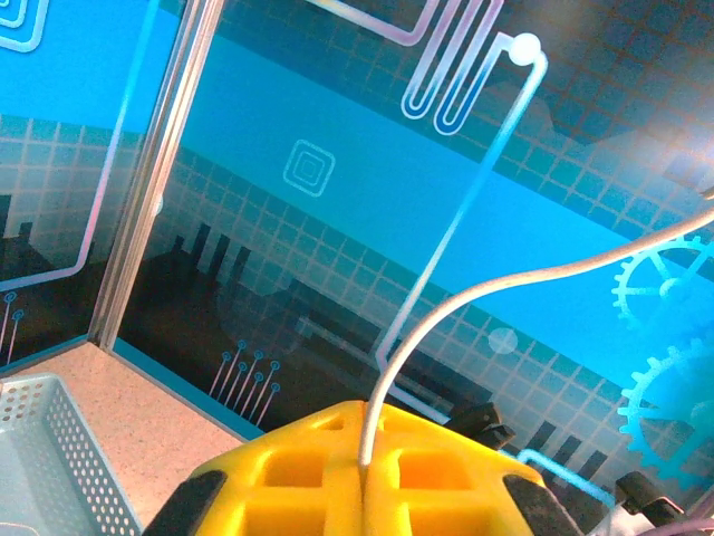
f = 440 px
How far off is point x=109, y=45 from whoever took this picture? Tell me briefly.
It's about 58.4 cm away.
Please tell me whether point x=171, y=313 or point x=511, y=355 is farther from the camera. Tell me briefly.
The more distant is point x=171, y=313.
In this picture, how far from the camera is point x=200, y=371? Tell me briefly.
Roughly 83.5 cm from the viewpoint.
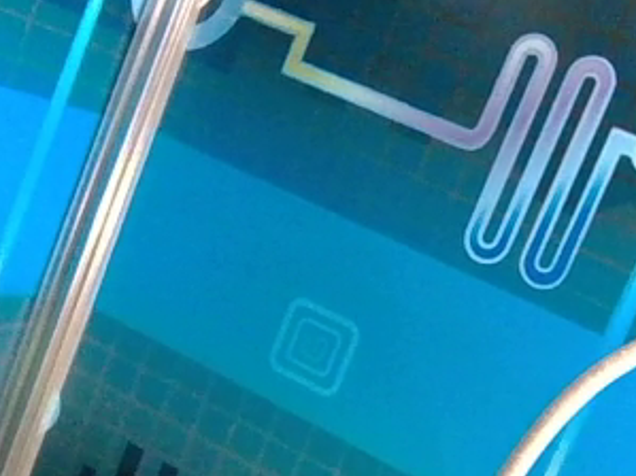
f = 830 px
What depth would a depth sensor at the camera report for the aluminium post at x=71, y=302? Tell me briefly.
85.1 cm from the camera.
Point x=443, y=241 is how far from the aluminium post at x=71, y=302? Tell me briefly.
Best guess: 37.6 cm.
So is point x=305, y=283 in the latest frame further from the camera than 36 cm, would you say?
Yes
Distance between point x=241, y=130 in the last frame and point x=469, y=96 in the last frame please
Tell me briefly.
Straight line: 22.1 cm.
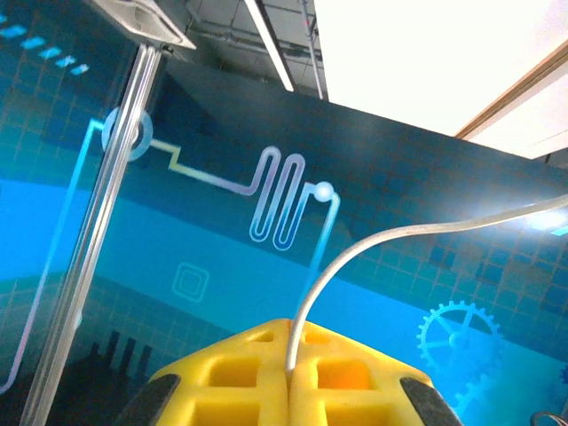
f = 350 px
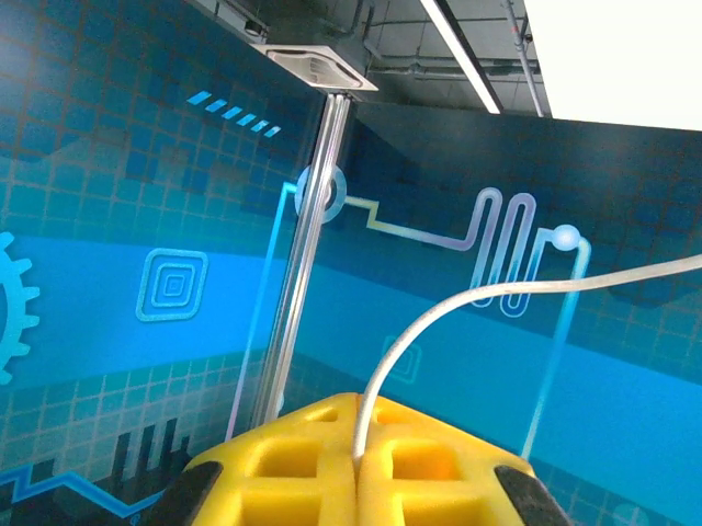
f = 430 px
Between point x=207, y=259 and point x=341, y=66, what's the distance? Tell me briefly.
Somewhere around 329.7 cm.
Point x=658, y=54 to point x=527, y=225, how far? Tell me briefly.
Looks like 234.2 cm.
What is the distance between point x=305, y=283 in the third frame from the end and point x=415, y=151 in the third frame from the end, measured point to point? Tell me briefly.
That's roughly 16.0 cm.
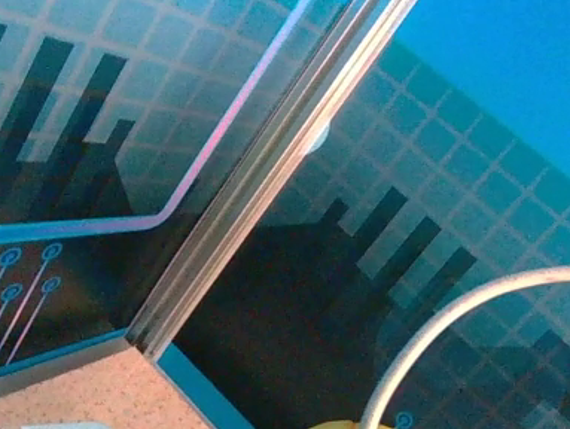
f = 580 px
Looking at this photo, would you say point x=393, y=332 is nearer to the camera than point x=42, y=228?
No
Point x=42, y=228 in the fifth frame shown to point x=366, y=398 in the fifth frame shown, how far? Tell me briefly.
It's about 34.1 cm.
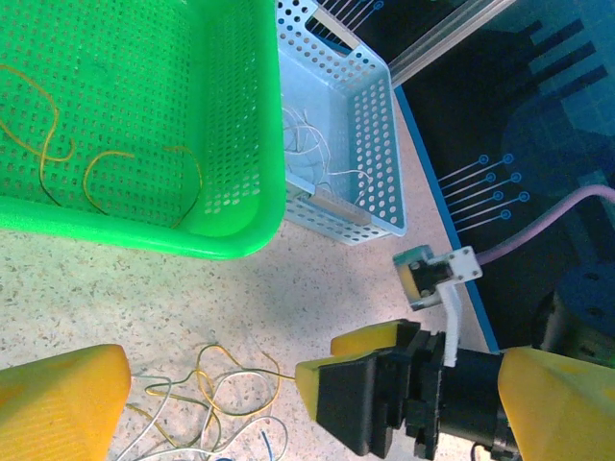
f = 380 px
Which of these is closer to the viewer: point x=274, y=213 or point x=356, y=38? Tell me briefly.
I'd say point x=274, y=213.
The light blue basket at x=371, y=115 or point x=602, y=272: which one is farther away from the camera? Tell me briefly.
I'd go with the light blue basket at x=371, y=115.
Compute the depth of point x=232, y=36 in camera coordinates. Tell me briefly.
It's roughly 40.0 cm from the lens.
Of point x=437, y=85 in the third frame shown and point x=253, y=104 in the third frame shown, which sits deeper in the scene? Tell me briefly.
That's point x=437, y=85 in the third frame shown.
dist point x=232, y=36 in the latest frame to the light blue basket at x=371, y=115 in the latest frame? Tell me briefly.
About 23.4 cm, straight-line.
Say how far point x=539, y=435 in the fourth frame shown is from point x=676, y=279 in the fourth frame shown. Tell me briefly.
About 30.3 cm apart.
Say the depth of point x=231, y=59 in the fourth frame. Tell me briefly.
Close to 64.6 cm.
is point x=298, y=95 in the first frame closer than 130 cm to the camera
Yes
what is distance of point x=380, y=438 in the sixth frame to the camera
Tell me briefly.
Point x=380, y=438 in the sixth frame sits about 21.9 cm away.
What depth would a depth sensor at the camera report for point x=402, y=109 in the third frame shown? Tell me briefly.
That's 330.8 cm.
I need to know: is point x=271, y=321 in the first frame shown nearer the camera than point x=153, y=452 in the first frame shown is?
No
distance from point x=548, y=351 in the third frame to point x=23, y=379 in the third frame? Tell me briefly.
Best guess: 107.4 cm.
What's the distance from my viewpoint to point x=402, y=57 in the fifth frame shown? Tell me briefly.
It's roughly 53.7 cm from the lens.
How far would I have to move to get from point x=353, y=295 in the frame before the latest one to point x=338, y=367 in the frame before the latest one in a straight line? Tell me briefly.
Roughly 7.8 cm.
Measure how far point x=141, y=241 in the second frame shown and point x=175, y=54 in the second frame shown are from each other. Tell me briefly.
About 18.4 cm, straight-line.
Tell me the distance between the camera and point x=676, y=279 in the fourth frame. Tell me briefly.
58.3 cm.
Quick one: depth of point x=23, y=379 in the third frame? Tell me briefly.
I'd say 75.7 cm.
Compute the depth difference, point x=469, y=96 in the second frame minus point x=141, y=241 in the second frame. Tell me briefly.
-12.9 cm, approximately.
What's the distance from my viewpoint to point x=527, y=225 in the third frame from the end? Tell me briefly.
It's 68.2 cm away.
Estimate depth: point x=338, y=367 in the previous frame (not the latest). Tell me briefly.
Depth: 58.8 cm.
